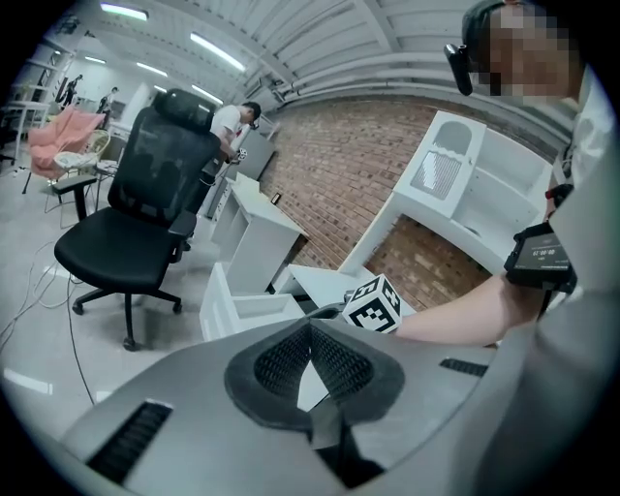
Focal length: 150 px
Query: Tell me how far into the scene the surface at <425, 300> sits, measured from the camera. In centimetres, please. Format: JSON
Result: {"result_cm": 69.9}
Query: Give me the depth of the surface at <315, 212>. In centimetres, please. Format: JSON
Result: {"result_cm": 136.8}
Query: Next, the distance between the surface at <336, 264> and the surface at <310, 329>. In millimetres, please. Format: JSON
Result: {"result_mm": 1062}
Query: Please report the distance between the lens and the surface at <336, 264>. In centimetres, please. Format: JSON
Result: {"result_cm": 113.5}
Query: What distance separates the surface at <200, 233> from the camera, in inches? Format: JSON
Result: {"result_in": 62.2}
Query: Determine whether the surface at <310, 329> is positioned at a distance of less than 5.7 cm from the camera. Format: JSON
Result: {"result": false}
